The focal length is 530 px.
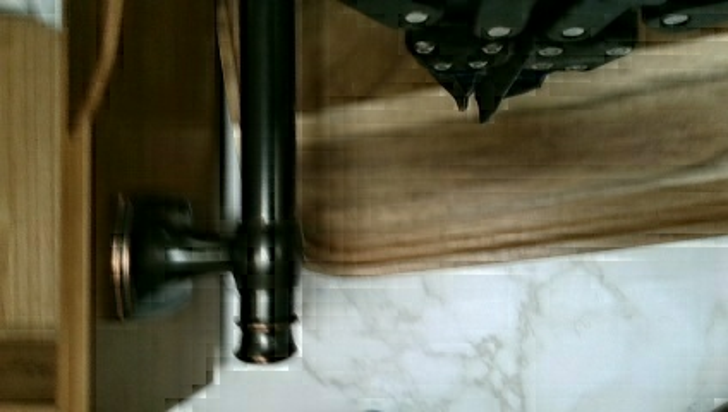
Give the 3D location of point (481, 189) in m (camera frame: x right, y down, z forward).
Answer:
(0.054, -0.005, 0.261)

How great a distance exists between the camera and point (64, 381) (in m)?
0.185

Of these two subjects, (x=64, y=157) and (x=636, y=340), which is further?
(x=636, y=340)

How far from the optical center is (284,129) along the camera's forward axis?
0.682 feet

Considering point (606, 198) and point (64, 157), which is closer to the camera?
point (64, 157)

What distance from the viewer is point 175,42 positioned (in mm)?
240

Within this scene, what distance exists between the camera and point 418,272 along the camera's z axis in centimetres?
27.3

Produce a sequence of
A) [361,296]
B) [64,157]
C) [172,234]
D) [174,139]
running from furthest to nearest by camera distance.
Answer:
[361,296] → [174,139] → [172,234] → [64,157]

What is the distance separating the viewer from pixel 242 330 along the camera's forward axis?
0.680ft

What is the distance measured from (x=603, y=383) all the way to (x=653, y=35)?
0.547 feet

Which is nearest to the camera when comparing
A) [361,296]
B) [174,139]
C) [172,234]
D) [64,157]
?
[64,157]

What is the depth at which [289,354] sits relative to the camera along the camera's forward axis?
208 mm

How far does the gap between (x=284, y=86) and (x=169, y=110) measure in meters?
0.062

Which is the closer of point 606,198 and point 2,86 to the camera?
point 606,198

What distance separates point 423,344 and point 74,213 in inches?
6.78

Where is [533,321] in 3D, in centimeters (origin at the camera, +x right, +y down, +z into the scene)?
(8.0, 6.0, 26.3)

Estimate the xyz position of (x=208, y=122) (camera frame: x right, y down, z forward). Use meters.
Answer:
(-0.084, -0.040, 0.273)

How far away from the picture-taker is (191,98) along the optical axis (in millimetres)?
255

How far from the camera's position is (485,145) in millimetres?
260

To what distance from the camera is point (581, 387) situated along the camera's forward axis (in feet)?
0.852

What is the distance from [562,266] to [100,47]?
0.223m

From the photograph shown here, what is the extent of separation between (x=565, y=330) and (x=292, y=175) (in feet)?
0.507

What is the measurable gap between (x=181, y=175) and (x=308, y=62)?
87 mm
